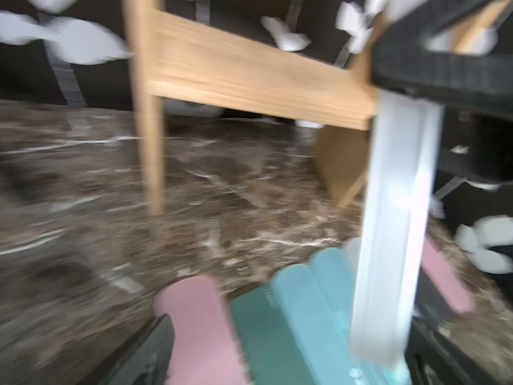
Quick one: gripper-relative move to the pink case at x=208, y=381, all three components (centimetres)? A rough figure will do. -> left 10; down 22; forward 9
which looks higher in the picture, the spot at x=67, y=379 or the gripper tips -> the gripper tips
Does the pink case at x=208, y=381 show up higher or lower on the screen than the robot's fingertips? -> lower
